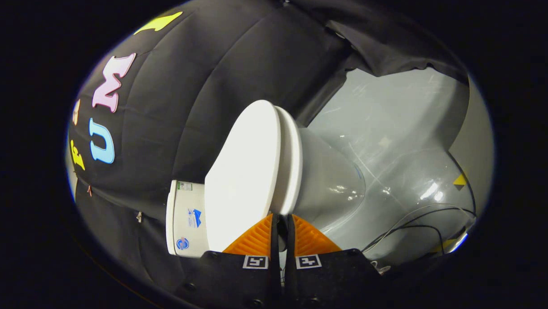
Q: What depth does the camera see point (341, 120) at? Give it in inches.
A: 21.4 in
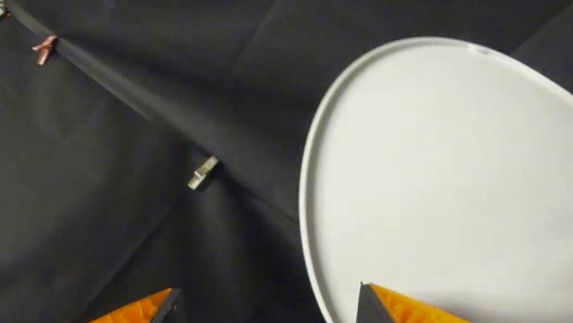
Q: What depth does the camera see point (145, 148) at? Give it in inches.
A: 38.3 in
